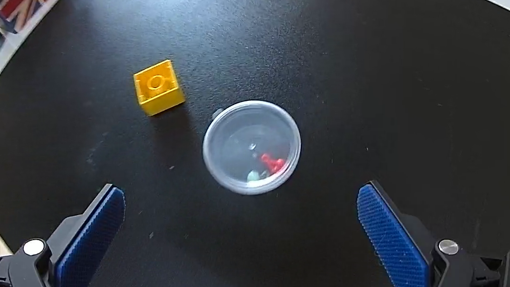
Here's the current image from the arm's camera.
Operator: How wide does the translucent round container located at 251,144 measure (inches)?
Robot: approximately 2.4 inches
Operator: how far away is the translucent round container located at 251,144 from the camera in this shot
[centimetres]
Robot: approximately 18.3 centimetres
